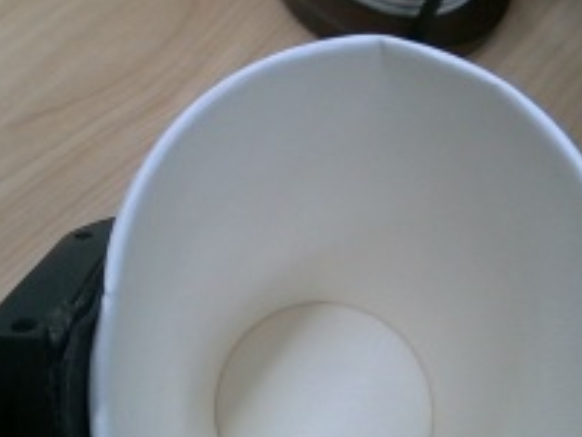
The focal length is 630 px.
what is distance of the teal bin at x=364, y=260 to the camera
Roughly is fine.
I can't tell, because I don't see any teal bin.
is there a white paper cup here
Yes
